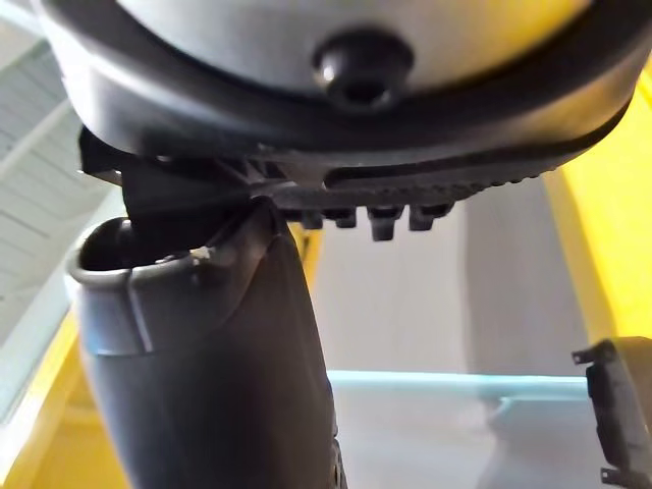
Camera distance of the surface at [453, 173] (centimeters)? 7.0cm
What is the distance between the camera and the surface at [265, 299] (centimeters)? 6.3cm
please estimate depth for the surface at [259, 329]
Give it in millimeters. 61mm
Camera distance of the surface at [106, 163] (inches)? 2.5in
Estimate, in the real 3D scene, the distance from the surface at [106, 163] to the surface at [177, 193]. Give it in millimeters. 17mm
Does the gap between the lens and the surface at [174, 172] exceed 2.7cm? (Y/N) Y
